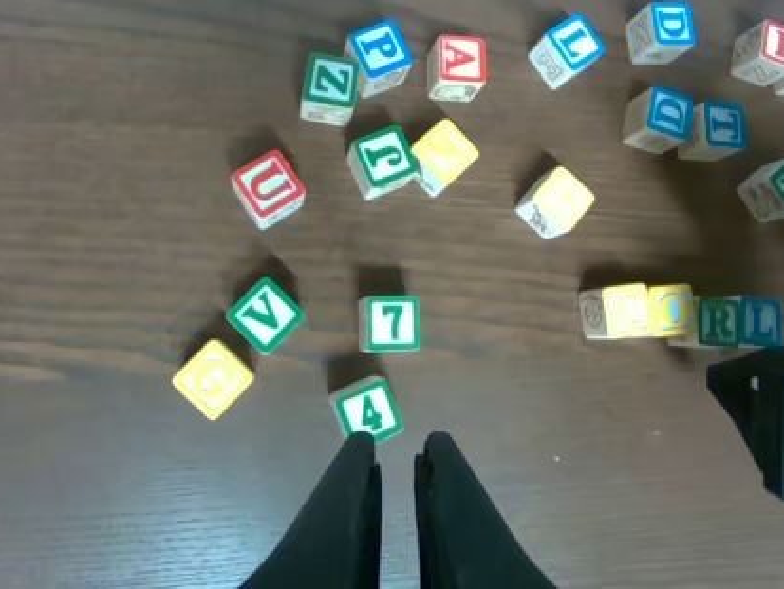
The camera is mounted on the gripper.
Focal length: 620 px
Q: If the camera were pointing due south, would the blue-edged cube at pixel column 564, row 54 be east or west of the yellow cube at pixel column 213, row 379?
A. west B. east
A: A.
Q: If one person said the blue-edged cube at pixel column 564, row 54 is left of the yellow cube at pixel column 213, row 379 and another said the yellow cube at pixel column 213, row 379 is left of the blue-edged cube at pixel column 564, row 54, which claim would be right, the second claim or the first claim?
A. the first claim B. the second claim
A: B.
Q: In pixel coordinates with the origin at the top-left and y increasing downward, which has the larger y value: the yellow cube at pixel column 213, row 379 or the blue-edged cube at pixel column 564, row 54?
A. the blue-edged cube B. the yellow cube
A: B.
